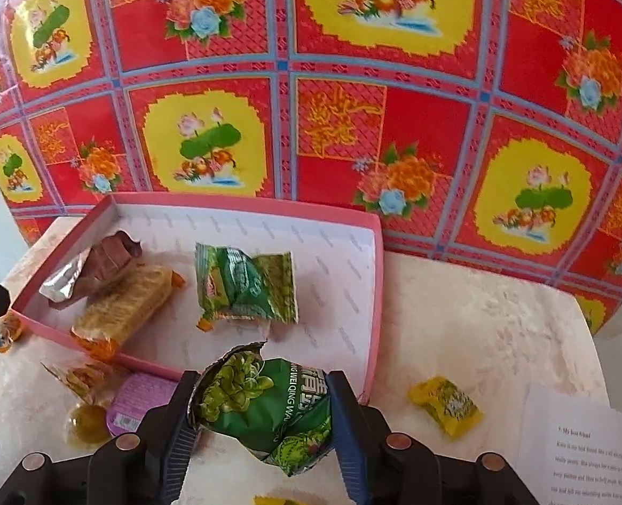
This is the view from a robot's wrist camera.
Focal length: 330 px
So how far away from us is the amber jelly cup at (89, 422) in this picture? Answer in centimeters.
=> 14.5 cm
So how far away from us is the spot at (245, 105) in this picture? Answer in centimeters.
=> 23.8 cm
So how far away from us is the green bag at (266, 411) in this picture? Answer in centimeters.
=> 9.7 cm
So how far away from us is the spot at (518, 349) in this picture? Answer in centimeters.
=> 21.8 cm
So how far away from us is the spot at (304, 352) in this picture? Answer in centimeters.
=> 21.2 cm
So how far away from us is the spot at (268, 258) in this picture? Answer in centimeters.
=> 21.2 cm
